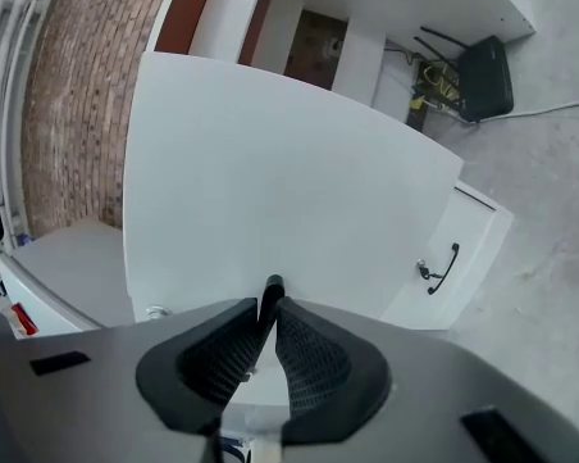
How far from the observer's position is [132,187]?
0.290ft

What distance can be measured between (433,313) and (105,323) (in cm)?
84.6

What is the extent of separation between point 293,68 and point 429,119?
59.2 cm

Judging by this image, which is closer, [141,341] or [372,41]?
[141,341]

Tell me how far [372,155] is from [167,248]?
13.4 cm

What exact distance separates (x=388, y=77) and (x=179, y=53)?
0.753 metres

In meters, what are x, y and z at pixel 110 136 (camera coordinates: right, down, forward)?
(-0.876, -0.444, 0.642)

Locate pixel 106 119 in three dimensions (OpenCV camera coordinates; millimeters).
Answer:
(-894, -525, 604)

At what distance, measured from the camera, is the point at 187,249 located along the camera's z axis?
0.348 ft

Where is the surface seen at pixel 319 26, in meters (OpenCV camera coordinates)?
(0.147, -0.791, 0.513)

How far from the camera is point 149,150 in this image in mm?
85

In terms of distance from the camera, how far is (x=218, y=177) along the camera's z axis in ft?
0.315

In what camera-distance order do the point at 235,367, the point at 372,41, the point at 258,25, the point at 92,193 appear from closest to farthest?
the point at 235,367, the point at 258,25, the point at 372,41, the point at 92,193

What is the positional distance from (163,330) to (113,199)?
114.6cm

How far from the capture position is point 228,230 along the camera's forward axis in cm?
10.6

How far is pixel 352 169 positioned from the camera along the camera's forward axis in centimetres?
10.6

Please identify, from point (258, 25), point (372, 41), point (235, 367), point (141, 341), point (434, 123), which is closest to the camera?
point (141, 341)

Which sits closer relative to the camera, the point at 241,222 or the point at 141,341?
the point at 141,341

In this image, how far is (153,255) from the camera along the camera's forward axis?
10.4cm

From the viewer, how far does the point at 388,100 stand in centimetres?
61.0

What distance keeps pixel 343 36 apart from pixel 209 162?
88.3 centimetres

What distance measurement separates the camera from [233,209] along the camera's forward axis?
0.338 feet

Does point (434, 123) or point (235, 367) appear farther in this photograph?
point (434, 123)
